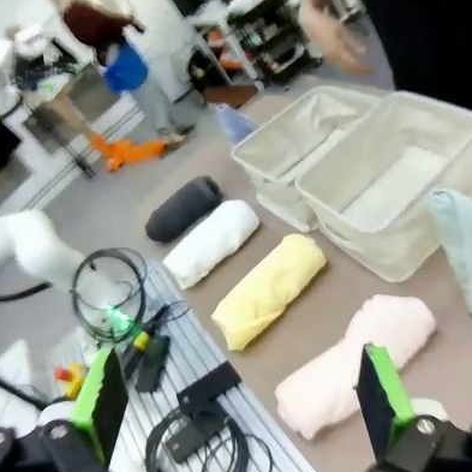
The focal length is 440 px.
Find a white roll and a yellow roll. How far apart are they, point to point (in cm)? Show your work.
White roll: pixel (222, 233), depth ~ 88.0 cm
Yellow roll: pixel (278, 279), depth ~ 71.7 cm
Offset across the image ~ 12.4 cm
Depth offset = 88.0 - 71.7 = 16.3 cm
Total distance = sqrt(offset across the image**2 + depth offset**2) = sqrt(12.4**2 + 16.3**2) = 20.5 cm
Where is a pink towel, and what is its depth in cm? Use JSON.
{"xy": [315, 398], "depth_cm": 53.1}
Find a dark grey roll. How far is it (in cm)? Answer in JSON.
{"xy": [201, 195], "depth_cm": 103.5}
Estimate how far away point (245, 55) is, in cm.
322.7
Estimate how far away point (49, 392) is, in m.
1.118
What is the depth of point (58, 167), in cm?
421.9
